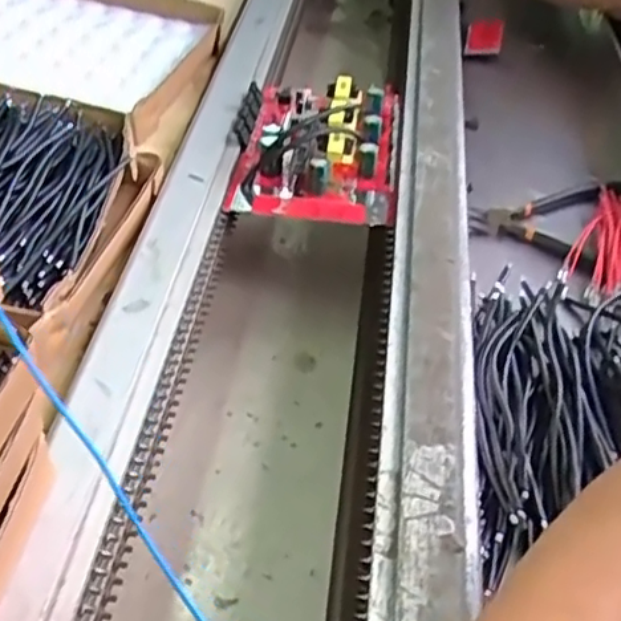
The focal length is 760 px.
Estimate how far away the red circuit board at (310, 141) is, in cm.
65.5
